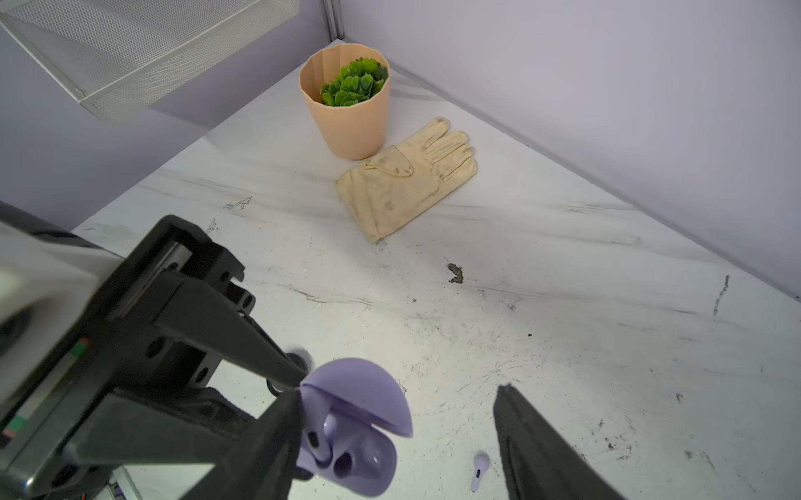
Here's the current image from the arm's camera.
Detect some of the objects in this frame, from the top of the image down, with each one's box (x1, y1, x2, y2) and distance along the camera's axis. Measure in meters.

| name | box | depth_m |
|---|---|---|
| peach plant pot | [299, 44, 391, 160] | 0.436 |
| green succulent plant | [321, 58, 389, 107] | 0.408 |
| beige work glove | [335, 118, 477, 243] | 0.475 |

